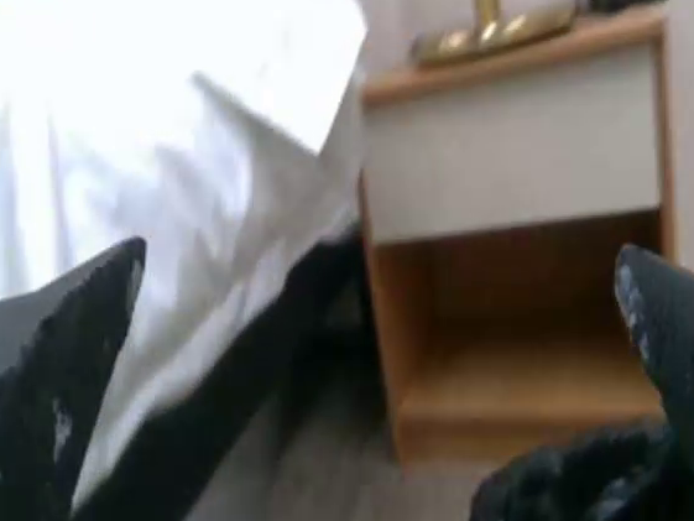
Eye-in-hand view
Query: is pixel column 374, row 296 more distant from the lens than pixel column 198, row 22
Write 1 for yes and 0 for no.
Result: 1
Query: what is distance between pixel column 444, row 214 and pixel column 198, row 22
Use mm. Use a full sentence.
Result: The 3D distance between pixel column 444, row 214 and pixel column 198, row 22 comes to 372 millimeters.
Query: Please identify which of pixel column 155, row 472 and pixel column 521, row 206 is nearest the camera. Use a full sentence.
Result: Of pixel column 155, row 472 and pixel column 521, row 206, the lower depth value goes to pixel column 155, row 472.
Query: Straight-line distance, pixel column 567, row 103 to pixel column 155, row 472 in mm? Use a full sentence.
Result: Pixel column 567, row 103 and pixel column 155, row 472 are 539 millimeters apart.
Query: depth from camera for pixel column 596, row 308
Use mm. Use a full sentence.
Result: In this image, the depth of pixel column 596, row 308 is roughly 1020 millimeters.
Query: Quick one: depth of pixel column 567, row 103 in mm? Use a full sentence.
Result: In camera coordinates, pixel column 567, row 103 has a depth of 710 millimeters.
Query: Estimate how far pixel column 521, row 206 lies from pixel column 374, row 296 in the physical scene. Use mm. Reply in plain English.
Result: Straight-line distance, pixel column 374, row 296 to pixel column 521, row 206: 228 millimeters.
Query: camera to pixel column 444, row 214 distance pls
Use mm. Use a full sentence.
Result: Pixel column 444, row 214 is at a depth of 797 millimeters.
